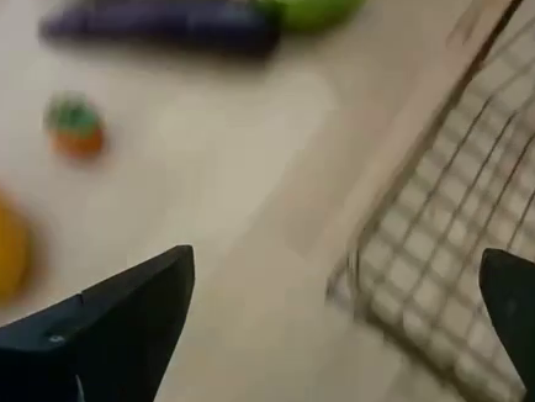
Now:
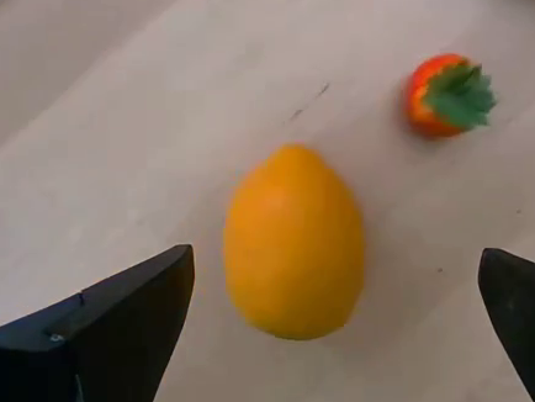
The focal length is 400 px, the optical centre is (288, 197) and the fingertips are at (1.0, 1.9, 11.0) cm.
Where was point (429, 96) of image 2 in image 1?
[50, 126]
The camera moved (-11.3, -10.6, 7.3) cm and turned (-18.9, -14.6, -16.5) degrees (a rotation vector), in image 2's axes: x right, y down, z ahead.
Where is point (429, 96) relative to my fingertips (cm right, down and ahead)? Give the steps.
In image 1: (50, 126)
Lens distortion: small
Without the rotation = (50, 126) rotated by (18.9, 14.6, 16.5) degrees = (197, -63)
Disparity in x = 197 - 429 = -232 px
Pixels from centre = 197 - 288 = -91 px
Depth = (focal length * move right - pixels from centre * move ahead) / disparity = (400 * (-11.3) - (-91) * 7.3) / (-232) = (-4520 - (-664.3)) / (-232) = -3855.7 / (-232) = 16.6 cm
Right of the camera = (x - centre x) * depth / focal length = (429 - 288) * 16.6 / 400 = 5.9 cm
Down from the camera = (y - centre y) * depth / focal length = (96 - 197) * 16.6 / 400 = -4.2 cm
From the fingertips = (right, down, depth) - fingertips = (5.9, -4.2, 16.6) - (1.0, 1.9, 11.0) = (4.9, -6.1, 5.6) cm
Between the fingers? no
